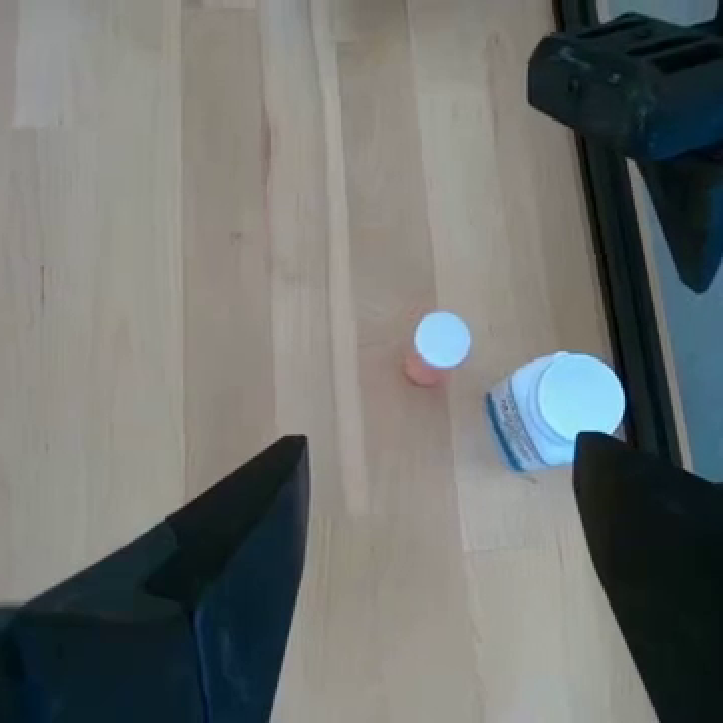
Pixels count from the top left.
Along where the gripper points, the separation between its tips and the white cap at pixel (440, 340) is 19.3 cm.
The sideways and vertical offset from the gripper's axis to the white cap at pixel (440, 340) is 1.2 cm right and 4.3 cm down.
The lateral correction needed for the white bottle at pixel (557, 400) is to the right.
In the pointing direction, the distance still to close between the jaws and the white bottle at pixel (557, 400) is 16.1 cm.
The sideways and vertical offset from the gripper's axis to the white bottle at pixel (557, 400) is 6.0 cm right and 6.0 cm down.
